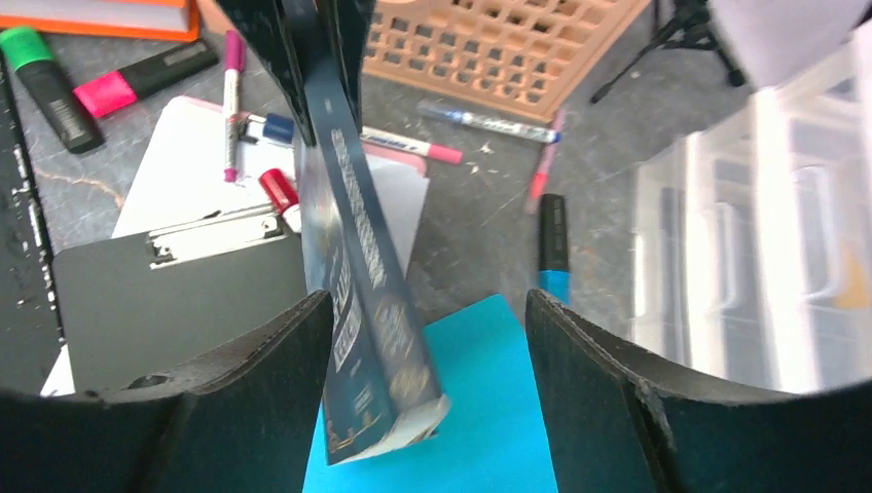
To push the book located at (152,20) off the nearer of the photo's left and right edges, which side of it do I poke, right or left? right
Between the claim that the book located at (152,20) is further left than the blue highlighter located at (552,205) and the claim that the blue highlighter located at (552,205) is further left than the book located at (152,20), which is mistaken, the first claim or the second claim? the second claim
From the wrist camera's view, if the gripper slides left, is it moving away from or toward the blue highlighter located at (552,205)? away from
